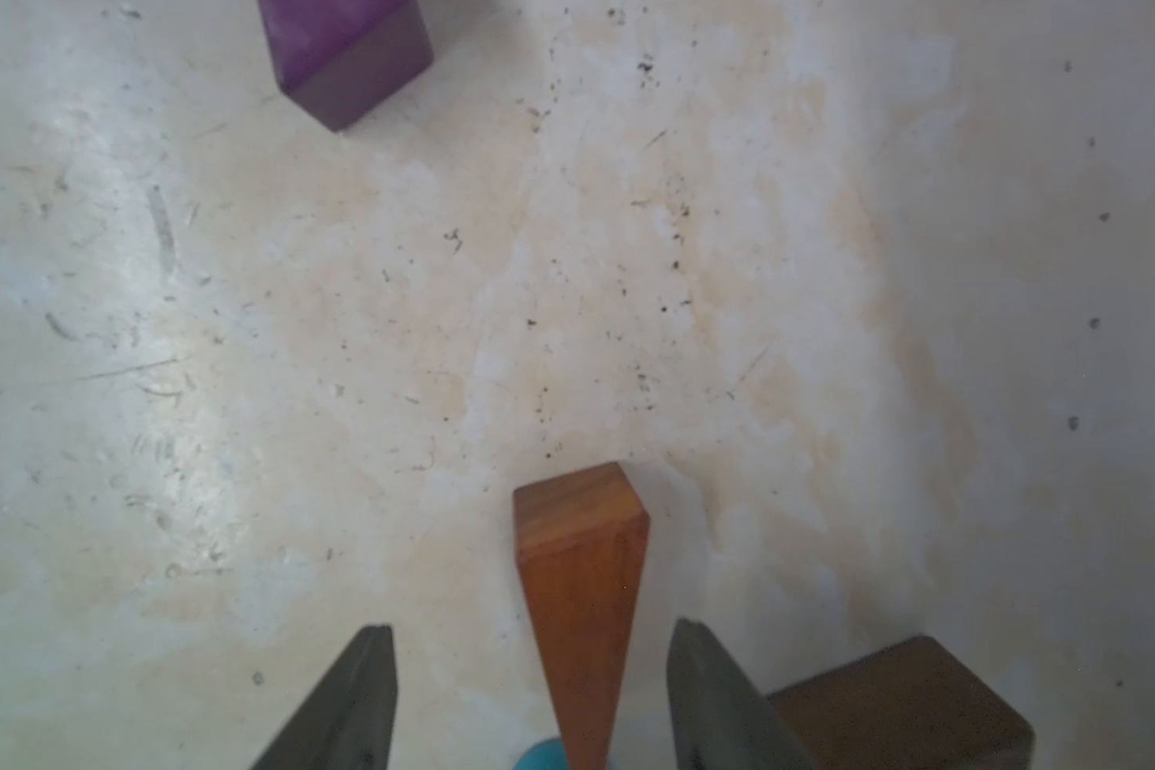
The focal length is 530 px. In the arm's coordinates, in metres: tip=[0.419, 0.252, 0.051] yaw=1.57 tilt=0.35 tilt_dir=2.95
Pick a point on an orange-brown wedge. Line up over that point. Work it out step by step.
Orange-brown wedge: pixel (580, 586)
Where the gripper would land: (537, 610)
Gap right in the picture ~ 0.008 m
Gap up in the picture ~ 0.005 m
Picture right, in the arm's axes = (cos(yaw), sin(yaw)) = (cos(1.57), sin(1.57)) = (0.001, 1.000)
Picture up, in the arm's axes = (-sin(yaw), cos(yaw)) = (-1.000, 0.001)
Move = gap right * picture right + gap up * picture up = 0.008 * (0.001, 1.000) + 0.005 * (-1.000, 0.001) = (-0.005, 0.008) m
Goal = tip + move = (0.419, 0.252) + (-0.005, 0.008) = (0.414, 0.260) m
Length of the move = sqrt((-0.005)**2 + 0.008**2) = 0.009 m
Lined up already (within 0.02 m)? 0.009 < 0.02, so yes
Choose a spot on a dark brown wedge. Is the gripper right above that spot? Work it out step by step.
Dark brown wedge: pixel (903, 710)
Where the gripper would land: (537, 610)
Gap right in the picture ~ 0.088 m
Gap up in the picture ~ -0.035 m
Picture right, in the arm's axes = (cos(yaw), sin(yaw)) = (cos(1.57), sin(1.57)) = (0.001, 1.000)
Picture up, in the arm's axes = (-sin(yaw), cos(yaw)) = (-1.000, 0.001)
Move = gap right * picture right + gap up * picture up = 0.088 * (0.001, 1.000) + (-0.035) * (-1.000, 0.001) = (0.035, 0.088) m
Goal = tip + move = (0.419, 0.252) + (0.035, 0.088) = (0.454, 0.340) m
Length of the move = sqrt(0.035**2 + 0.088**2) = 0.095 m
Lined up (within 0.02 m)? 0.095 >= 0.02, so no
